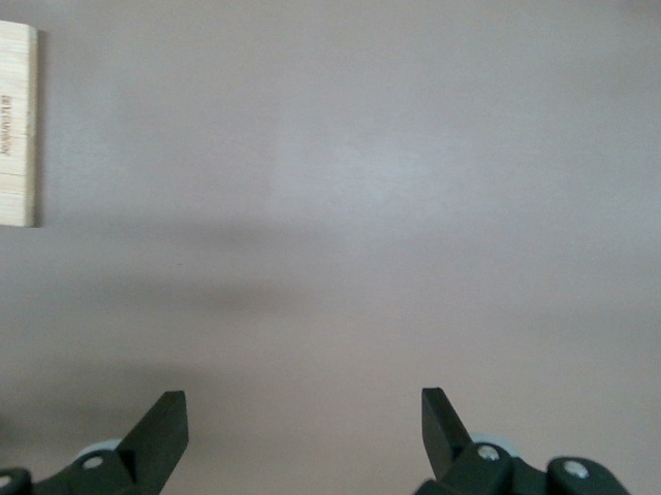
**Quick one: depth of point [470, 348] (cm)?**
Around 55.8 cm.

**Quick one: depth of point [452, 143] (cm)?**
Around 52.2 cm.

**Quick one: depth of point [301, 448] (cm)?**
Around 56.0 cm.

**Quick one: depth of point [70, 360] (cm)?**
Around 52.5 cm.

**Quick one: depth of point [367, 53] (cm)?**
Around 50.2 cm.

